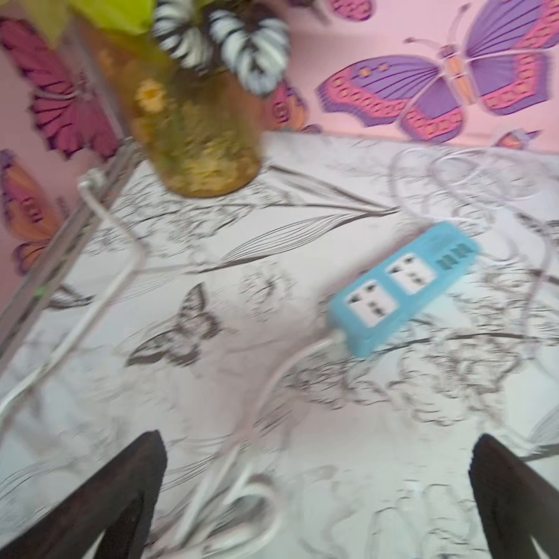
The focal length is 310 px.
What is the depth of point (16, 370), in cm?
25.9
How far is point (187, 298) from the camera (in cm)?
30.0
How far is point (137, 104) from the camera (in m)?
0.287
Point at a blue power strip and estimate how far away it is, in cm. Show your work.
Pixel: (390, 294)
Edges: (383, 261), (423, 308)
Apparent size = √((423 − 383)² + (308 − 261)²) = 62 px
Real size ≈ 5.2 cm
Depth = focal length × real size ÷ apparent size = 310 × 5.2 ÷ 62 = 26.0 cm
